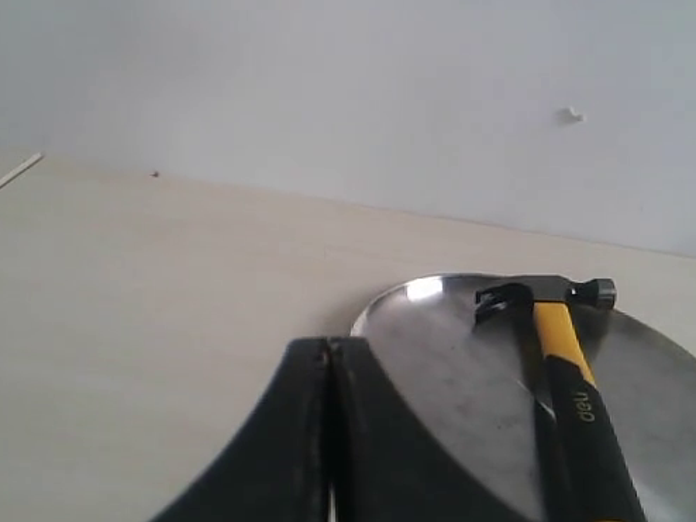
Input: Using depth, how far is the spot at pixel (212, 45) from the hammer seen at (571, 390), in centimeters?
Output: Around 44.3 centimetres.
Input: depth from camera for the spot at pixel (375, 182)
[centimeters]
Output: Around 70.6 centimetres.
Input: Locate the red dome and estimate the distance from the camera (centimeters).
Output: Not in the image.
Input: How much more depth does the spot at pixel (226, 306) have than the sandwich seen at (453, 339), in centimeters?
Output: Sandwich not found.
